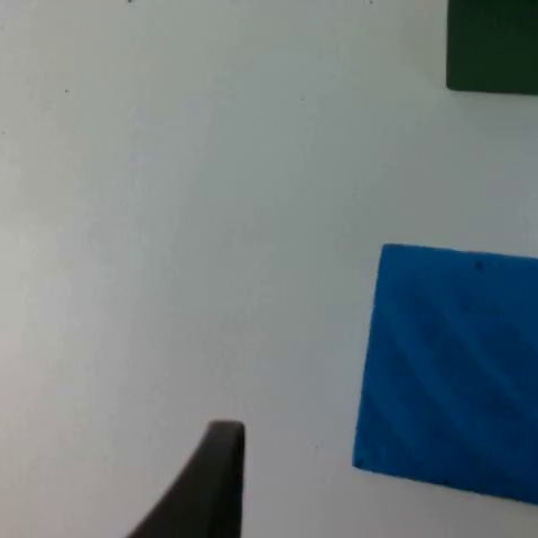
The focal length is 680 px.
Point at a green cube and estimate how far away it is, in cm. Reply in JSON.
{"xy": [535, 50], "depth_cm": 19.1}
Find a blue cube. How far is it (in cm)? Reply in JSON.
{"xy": [490, 376], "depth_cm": 14.5}
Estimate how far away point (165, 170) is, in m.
0.236
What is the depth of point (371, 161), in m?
0.219
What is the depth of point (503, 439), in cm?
14.2
